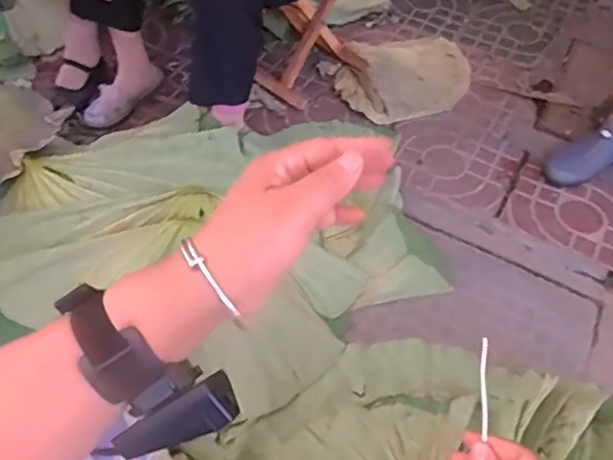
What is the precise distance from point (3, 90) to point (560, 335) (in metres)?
1.111

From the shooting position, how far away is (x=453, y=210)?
1.162 m

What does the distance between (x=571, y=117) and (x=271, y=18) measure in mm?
775

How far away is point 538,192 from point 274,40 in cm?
75.4

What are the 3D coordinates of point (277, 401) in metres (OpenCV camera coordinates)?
(-0.045, 0.268, 0.866)

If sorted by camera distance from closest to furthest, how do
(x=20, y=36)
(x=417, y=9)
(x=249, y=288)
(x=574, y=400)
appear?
(x=249, y=288)
(x=574, y=400)
(x=20, y=36)
(x=417, y=9)

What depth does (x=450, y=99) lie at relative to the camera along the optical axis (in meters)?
1.388

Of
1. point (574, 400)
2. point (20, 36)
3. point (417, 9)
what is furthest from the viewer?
point (417, 9)

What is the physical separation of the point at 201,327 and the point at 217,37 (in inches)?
28.73

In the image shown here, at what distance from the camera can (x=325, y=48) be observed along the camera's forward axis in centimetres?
142.7

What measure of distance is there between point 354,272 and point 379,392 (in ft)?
0.725

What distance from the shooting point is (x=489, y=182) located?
120.8 centimetres

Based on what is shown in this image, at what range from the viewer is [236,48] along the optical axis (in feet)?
3.103

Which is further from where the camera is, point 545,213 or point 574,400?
point 545,213

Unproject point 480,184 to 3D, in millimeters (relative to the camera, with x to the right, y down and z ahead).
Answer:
(380, -100, 1208)

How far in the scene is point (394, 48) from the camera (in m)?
1.492

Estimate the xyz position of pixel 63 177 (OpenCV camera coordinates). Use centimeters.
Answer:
(-42.1, -9.2, 96.3)

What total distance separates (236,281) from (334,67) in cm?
118.0

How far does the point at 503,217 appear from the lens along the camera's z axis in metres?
1.156

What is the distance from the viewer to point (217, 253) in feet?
0.959

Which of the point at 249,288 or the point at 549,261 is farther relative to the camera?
the point at 549,261

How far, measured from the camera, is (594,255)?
109.5 centimetres

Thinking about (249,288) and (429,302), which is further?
(429,302)
